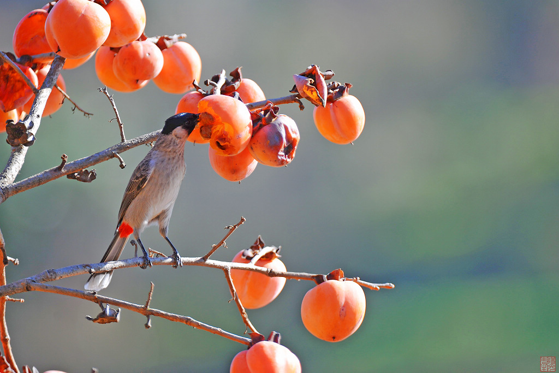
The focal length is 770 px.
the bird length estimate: 19.0 centimeters
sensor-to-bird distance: 72.6 centimeters
